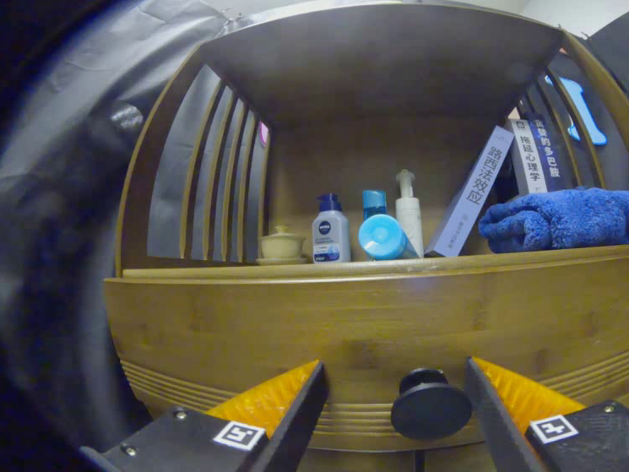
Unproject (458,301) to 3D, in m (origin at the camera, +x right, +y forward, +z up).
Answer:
(0.084, 0.143, -0.045)

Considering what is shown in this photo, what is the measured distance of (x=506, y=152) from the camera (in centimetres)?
34.3

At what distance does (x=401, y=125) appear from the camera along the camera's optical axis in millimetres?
565

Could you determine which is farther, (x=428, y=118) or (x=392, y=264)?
(x=428, y=118)

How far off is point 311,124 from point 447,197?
36.8 centimetres

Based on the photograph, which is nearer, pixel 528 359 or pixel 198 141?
pixel 528 359

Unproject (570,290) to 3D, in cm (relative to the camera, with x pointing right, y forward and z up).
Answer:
(16.8, 12.3, -3.9)

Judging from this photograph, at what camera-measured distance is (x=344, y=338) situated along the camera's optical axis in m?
0.16

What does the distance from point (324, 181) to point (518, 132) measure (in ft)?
1.33

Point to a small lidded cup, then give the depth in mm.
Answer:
(283,245), 501 mm

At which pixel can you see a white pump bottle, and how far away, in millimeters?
[407, 211], 486 millimeters

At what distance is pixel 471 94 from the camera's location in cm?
42.3

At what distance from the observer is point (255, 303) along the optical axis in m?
0.17

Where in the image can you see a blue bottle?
(383, 236)

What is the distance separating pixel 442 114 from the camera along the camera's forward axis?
0.51 meters

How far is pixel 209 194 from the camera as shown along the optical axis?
0.42 m

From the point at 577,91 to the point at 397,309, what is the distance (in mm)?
1073

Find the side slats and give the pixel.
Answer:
(220, 181)

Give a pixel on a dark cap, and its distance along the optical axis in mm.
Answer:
[330,203], 499 mm

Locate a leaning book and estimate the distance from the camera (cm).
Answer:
[473,192], 35.2 cm

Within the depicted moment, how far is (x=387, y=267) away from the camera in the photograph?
159mm

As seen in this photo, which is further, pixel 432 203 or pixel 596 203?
pixel 432 203

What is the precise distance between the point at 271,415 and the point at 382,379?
0.276ft
